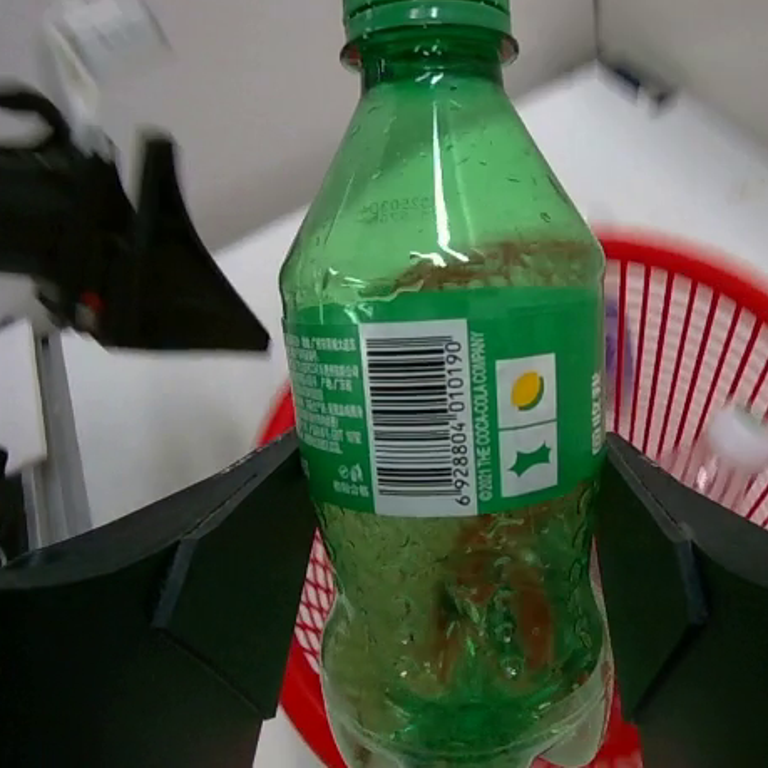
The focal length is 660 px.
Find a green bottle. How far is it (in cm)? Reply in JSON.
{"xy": [437, 216], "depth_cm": 10.4}
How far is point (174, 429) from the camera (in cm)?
58.4
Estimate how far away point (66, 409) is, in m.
0.614
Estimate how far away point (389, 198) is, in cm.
10.7
